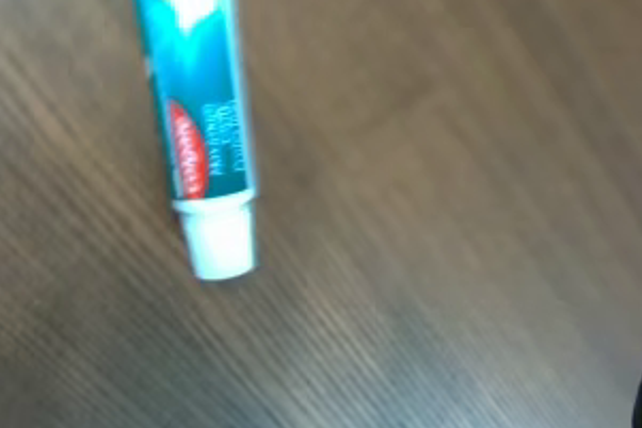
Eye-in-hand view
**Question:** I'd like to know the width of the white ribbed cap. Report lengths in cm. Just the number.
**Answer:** 1.7

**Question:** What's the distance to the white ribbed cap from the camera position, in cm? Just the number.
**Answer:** 17.5

